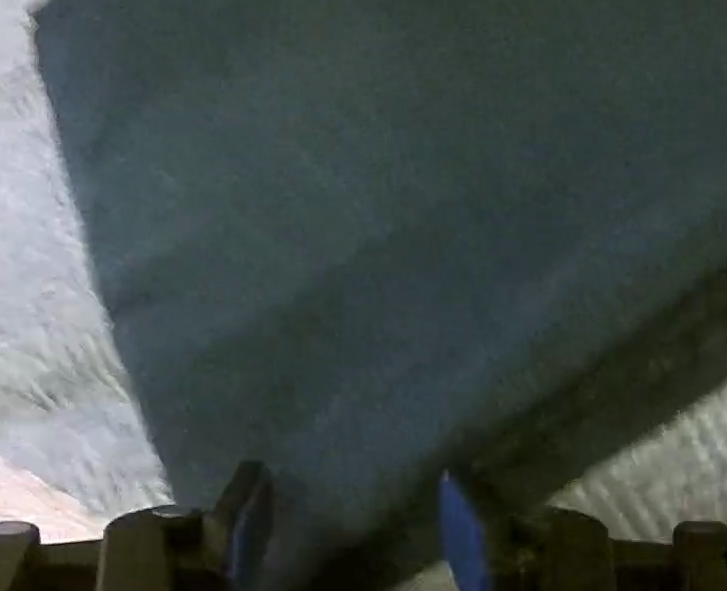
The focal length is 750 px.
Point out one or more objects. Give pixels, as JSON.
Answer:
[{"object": "dark folded cloth pants", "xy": [477, 145]}]

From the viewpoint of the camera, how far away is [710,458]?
0.20m

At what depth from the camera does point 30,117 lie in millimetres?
360

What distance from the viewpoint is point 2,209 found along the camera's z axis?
1.088 feet

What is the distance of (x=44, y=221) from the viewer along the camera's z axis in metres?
0.32

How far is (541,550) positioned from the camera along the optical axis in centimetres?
9.5

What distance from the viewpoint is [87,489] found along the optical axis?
24.8 centimetres

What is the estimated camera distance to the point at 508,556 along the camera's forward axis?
96 mm
